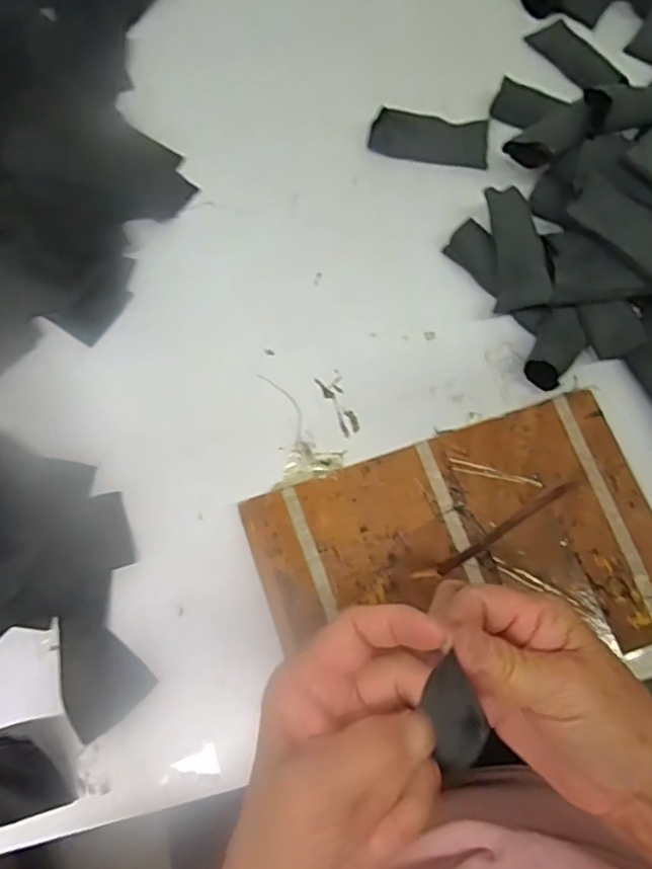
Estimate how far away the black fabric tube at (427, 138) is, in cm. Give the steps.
Endpoints: (370, 130), (488, 144)
True size ≈ 10.3 cm
Apparent size = sqrt((488 - 370)^2 + (144 - 130)^2) = 119 px
Focal length ≈ 600 px
Distance from the camera = focal length * true size / apparent size = 600 * 10.3 / 119 = 51.9 cm
